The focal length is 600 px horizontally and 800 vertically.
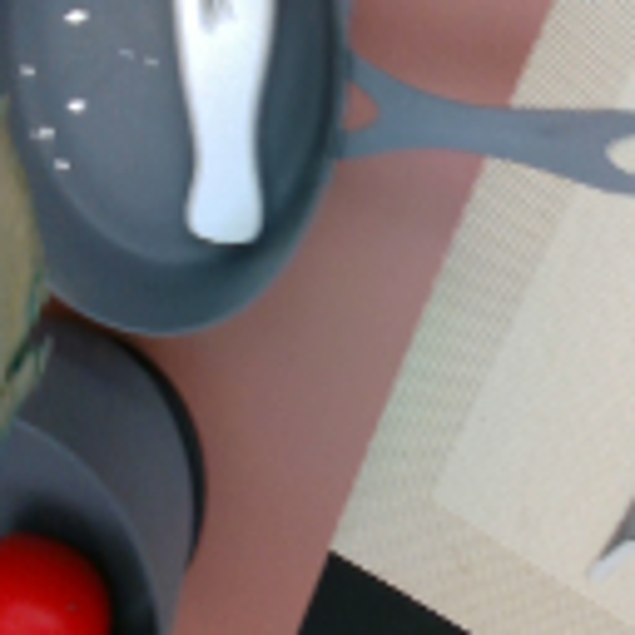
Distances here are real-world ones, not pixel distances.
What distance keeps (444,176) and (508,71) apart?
0.042 meters

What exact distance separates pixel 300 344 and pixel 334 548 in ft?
0.292

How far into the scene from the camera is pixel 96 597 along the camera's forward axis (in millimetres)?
282

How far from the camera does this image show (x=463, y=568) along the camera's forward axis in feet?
1.077

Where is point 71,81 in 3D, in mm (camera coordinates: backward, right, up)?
(-252, -101, 75)

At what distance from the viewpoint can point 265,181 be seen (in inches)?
10.10

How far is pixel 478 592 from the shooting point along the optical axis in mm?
333

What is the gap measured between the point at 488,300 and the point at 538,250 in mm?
28

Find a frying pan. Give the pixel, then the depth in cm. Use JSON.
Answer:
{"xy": [151, 225], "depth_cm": 26.5}

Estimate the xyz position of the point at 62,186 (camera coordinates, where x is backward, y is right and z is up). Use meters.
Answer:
(-0.259, -0.108, 0.044)

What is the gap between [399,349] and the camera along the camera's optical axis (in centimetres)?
29.0

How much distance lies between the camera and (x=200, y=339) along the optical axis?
0.278m

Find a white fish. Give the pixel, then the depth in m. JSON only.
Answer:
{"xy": [225, 126], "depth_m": 0.250}

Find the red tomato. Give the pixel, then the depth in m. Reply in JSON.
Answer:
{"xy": [47, 592], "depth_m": 0.267}

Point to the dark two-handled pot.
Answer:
(101, 473)

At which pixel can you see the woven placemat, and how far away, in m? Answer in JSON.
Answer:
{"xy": [533, 374], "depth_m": 0.303}

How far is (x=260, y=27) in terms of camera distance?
238mm

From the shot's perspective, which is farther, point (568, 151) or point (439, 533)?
point (439, 533)

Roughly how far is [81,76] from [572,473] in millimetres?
277

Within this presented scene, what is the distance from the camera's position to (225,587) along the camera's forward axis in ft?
1.027

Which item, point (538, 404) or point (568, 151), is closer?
point (568, 151)
